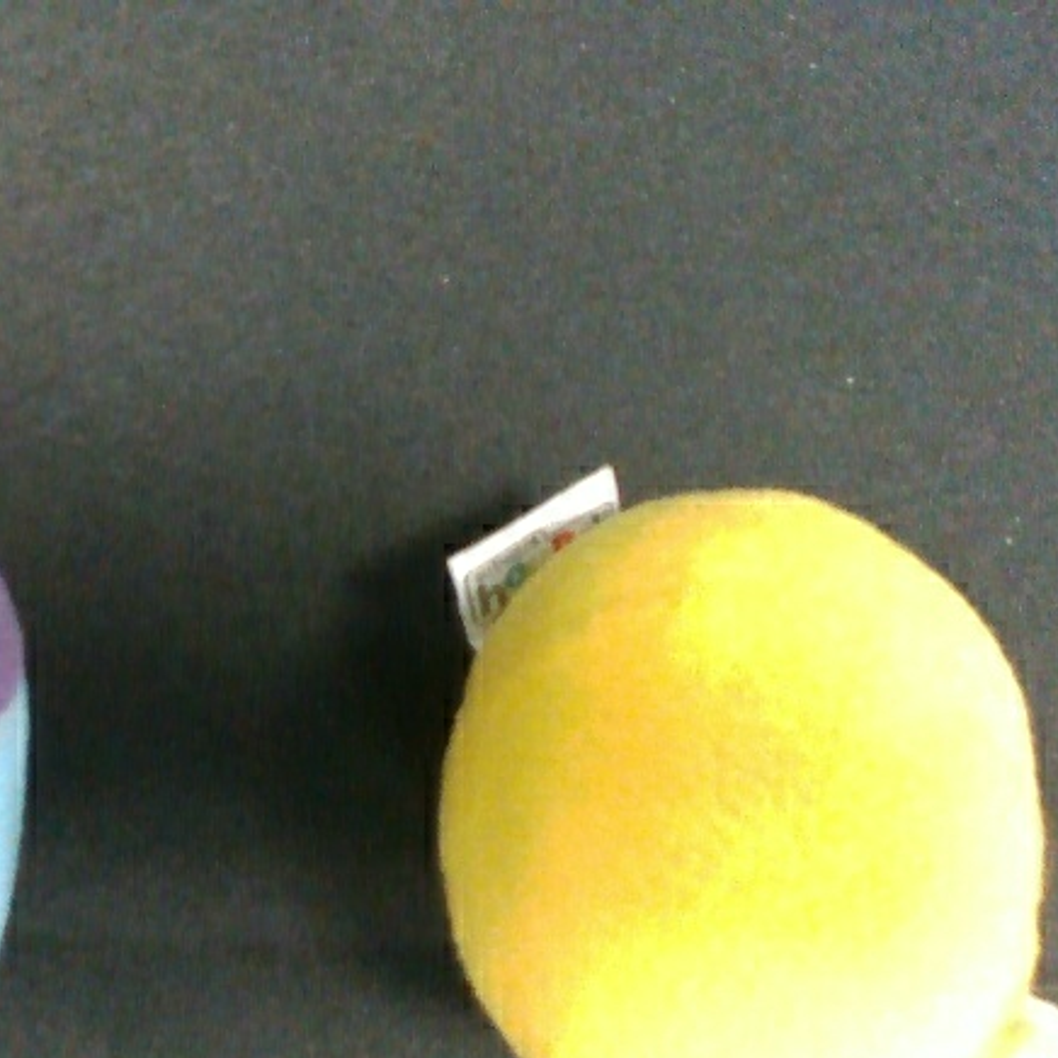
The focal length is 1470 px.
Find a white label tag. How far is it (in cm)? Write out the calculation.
Position in the image: (488, 571)
Edges: (459, 606), (604, 466)
Size in the image = √((604 - 459)² + (606 - 466)²) = 202 px
True size ≈ 2.5 cm
Distance from the camera = focal length · true size / size in the image = 1470 · 2.5 / 202 = 18.2 cm
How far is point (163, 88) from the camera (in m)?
0.197
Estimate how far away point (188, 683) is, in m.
0.197
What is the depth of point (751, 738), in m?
0.136
